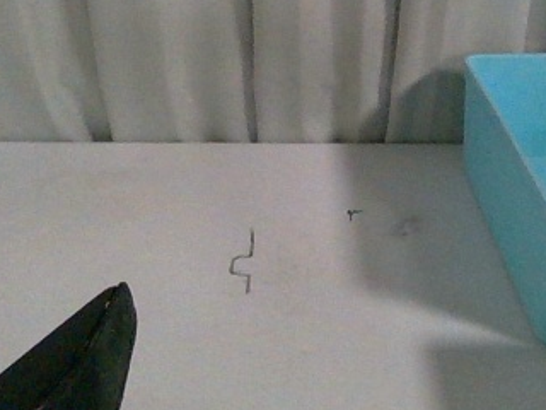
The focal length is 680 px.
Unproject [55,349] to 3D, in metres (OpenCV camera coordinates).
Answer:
(-0.026, 0.017, 0.087)

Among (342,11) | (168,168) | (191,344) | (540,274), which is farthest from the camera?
(168,168)

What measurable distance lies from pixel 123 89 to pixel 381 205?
0.25 meters

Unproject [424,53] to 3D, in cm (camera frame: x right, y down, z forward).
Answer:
(12.8, -12.8, 56.2)

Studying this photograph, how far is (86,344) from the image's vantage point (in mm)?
88

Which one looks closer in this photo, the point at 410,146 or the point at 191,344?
the point at 191,344

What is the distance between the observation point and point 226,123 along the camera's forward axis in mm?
628

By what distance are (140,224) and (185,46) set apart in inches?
6.03

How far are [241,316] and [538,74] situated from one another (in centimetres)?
31.8

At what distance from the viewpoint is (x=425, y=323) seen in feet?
1.48

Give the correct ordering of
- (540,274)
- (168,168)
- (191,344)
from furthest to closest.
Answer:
(168,168), (191,344), (540,274)

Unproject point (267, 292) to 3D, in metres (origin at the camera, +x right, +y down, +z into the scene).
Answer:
(-0.003, 0.060, 0.482)

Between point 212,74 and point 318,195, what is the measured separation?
0.14 metres

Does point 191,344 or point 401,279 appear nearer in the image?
point 191,344

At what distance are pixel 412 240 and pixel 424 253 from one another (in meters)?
0.02

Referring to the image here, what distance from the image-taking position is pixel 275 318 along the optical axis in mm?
462

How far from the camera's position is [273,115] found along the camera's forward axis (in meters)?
0.62

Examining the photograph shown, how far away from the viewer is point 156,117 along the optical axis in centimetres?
62.4

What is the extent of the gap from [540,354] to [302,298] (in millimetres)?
159

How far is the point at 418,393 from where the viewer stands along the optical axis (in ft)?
1.33

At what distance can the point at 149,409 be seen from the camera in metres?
0.41

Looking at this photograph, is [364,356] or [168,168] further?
[168,168]

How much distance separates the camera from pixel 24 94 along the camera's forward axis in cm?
61.7
